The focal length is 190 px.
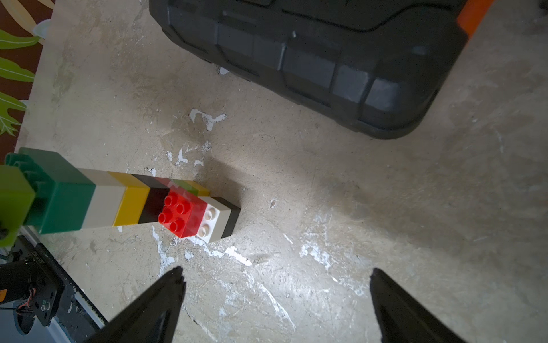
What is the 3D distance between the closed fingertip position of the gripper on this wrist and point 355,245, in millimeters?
106

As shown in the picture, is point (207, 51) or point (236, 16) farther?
point (207, 51)

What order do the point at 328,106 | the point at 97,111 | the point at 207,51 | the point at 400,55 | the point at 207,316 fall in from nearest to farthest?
the point at 400,55, the point at 328,106, the point at 207,51, the point at 207,316, the point at 97,111

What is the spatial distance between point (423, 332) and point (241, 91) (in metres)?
0.235

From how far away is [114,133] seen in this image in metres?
0.321

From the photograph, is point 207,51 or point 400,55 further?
point 207,51

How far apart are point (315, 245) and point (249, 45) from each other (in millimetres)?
170

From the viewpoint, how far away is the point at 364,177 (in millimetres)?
174

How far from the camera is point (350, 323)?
168 millimetres

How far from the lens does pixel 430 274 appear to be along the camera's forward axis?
15.0 cm

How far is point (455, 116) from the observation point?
153 millimetres

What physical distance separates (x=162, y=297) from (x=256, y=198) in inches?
5.38

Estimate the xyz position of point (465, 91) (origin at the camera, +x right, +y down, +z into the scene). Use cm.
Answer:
(15.2, -5.8, 15.2)

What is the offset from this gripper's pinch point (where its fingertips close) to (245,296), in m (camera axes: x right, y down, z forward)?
(-0.030, 0.075, 0.112)

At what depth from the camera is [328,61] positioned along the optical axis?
11.8 cm

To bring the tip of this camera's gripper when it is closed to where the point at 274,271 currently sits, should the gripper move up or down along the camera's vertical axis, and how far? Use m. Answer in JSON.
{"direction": "down", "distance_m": 0.045}

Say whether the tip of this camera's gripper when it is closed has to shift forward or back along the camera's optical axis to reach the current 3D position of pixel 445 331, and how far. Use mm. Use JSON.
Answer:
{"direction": "back", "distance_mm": 35}

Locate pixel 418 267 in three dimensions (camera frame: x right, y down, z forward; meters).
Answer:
(0.116, 0.072, 0.153)

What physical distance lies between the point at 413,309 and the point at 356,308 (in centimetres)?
12.1

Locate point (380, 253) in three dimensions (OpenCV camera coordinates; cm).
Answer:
(9.2, 6.6, 16.4)

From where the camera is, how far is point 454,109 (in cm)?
15.3

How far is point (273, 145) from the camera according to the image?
0.210 metres

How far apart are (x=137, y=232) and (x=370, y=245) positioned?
0.304 metres

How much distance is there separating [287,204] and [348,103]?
0.361 feet

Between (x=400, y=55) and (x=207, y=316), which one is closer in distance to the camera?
(x=400, y=55)

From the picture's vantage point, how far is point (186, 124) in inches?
10.27

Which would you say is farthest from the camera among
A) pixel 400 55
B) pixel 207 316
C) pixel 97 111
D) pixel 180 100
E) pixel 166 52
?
pixel 97 111
